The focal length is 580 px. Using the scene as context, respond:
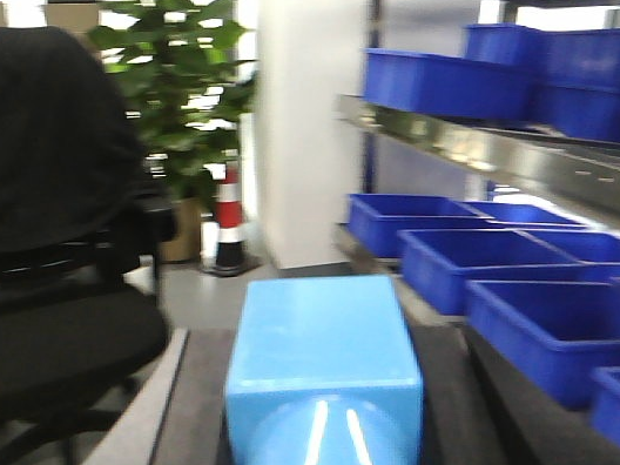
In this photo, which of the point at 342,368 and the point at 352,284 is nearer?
the point at 342,368

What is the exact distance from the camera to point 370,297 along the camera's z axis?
4.23 inches

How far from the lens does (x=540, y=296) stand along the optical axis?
4.775 feet

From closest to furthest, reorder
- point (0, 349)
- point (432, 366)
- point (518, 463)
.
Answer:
point (518, 463) → point (432, 366) → point (0, 349)

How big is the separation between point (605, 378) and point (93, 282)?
1358 millimetres

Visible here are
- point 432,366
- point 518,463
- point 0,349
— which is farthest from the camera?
point 0,349

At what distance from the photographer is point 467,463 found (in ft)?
0.262

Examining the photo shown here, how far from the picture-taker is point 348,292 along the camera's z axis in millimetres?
109

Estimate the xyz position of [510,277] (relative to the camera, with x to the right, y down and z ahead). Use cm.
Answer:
(52.8, 12.0, 153.7)

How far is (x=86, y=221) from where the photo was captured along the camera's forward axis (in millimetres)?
1579

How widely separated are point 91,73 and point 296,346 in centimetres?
170.3

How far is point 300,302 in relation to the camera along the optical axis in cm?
10.6

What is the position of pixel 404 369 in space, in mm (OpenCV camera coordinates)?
(14, 21, 88)

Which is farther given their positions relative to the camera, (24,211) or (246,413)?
(24,211)

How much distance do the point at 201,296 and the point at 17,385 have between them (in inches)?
62.70

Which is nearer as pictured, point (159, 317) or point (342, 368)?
point (342, 368)

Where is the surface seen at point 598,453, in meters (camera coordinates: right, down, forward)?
(0.036, 0.027, 0.073)

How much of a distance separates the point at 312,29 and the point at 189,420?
8.865 ft

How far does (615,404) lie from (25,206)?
1407mm

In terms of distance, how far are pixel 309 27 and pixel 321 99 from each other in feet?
1.060

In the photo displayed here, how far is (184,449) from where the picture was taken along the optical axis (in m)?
0.082

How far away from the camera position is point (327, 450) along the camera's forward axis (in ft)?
0.247

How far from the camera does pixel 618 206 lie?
948 mm
